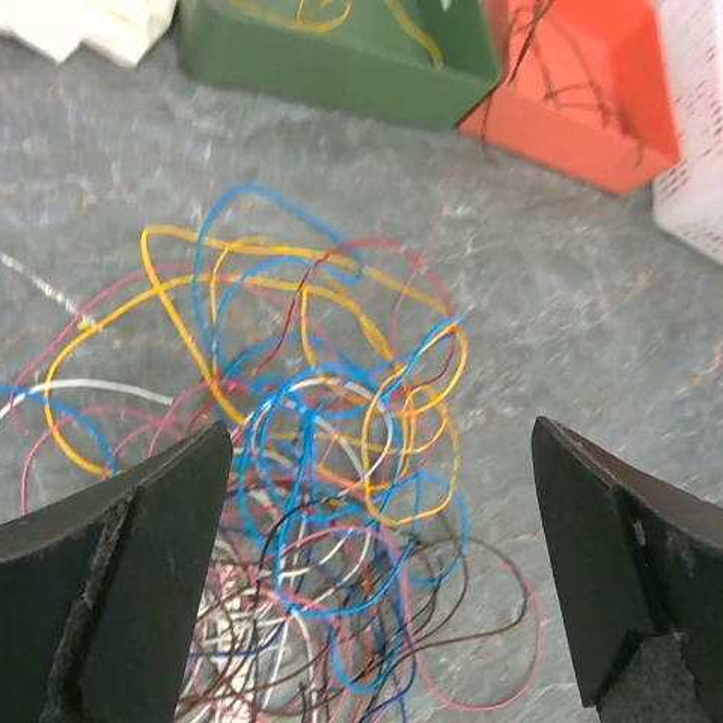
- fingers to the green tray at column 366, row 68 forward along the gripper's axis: 29.3 cm
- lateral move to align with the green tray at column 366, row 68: left by 1.0 cm
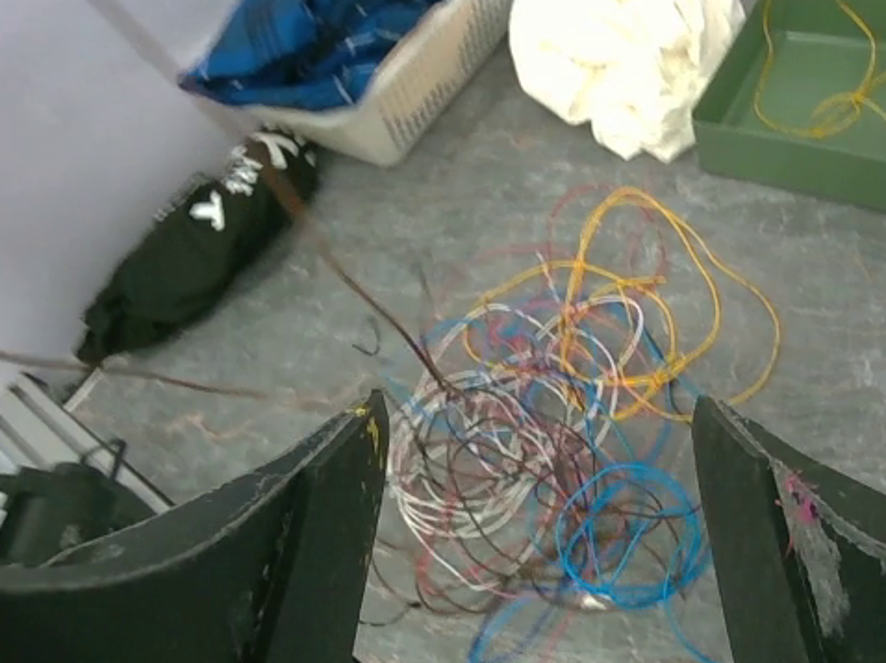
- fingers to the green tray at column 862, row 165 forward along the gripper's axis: 33.2 cm
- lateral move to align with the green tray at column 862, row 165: right by 22.8 cm
